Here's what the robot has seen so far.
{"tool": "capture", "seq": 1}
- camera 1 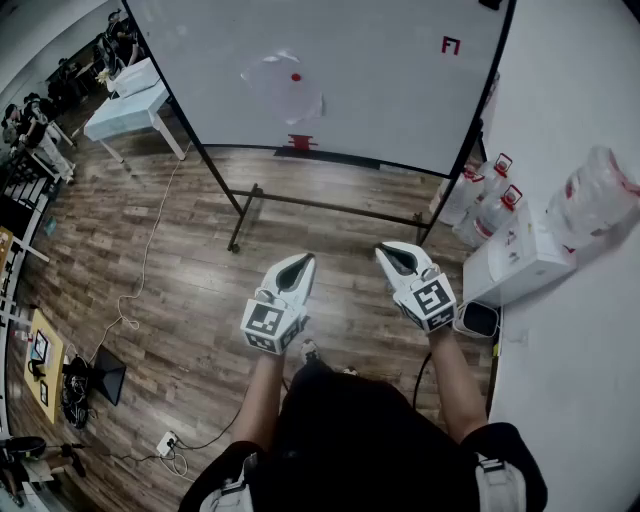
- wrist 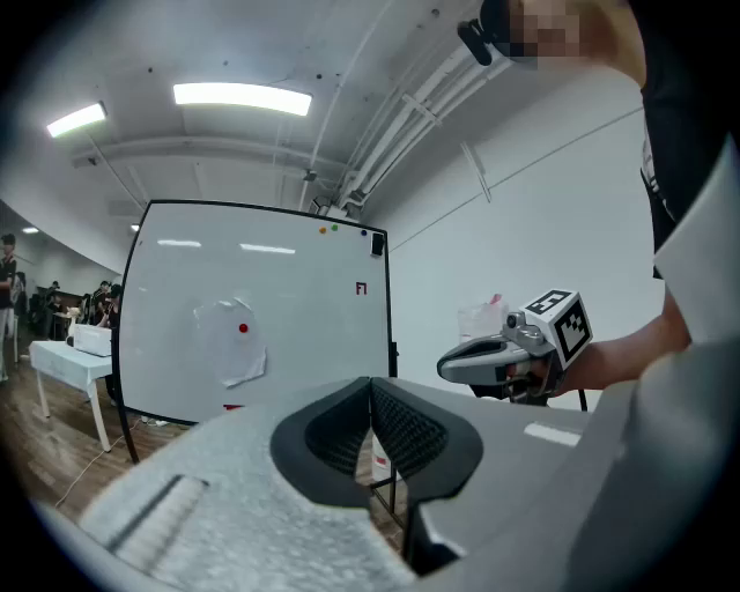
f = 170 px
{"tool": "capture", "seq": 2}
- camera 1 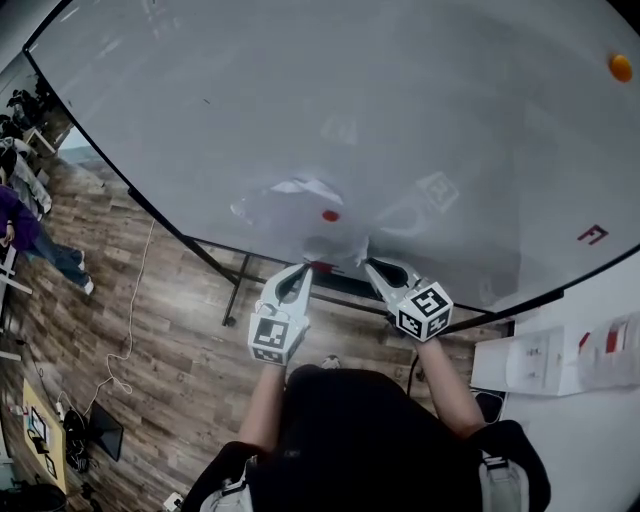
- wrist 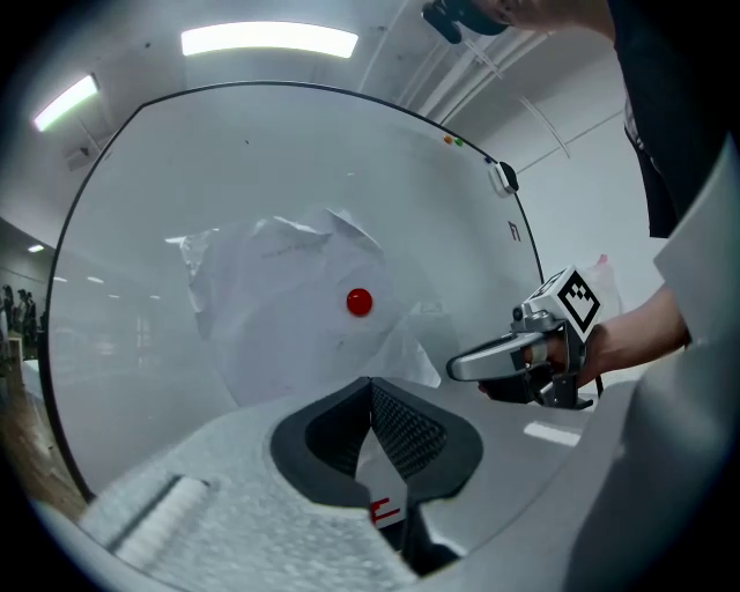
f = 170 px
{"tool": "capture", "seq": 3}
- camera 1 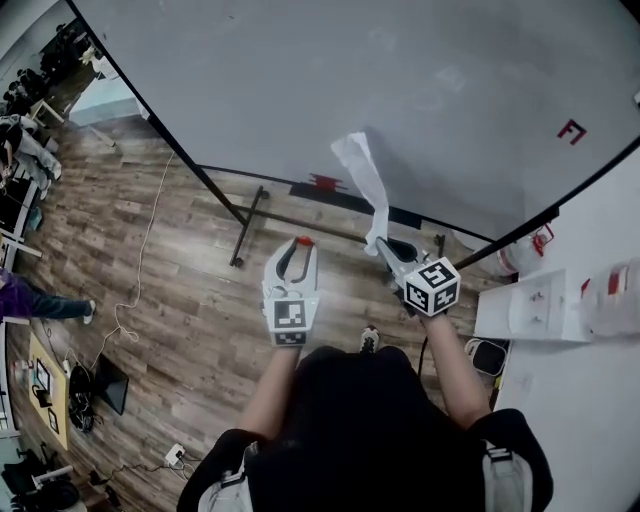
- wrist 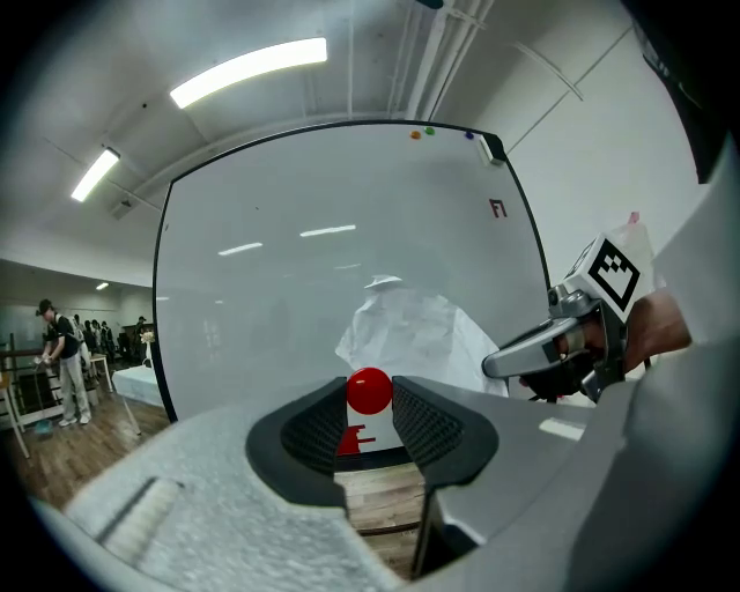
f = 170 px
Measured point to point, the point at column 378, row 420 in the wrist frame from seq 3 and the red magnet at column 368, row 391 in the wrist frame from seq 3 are 33.1 cm apart.
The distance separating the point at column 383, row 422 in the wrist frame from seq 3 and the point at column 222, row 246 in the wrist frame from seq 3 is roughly 57.8 cm.
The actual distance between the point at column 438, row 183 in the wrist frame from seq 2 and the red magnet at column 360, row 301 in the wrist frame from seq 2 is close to 29.6 cm.
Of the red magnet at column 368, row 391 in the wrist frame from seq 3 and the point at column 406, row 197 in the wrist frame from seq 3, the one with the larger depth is the point at column 406, row 197 in the wrist frame from seq 3.
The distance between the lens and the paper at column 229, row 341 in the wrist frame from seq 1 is 51.8 cm.
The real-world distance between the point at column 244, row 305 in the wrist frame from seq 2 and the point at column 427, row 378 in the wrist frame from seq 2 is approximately 23.0 cm.
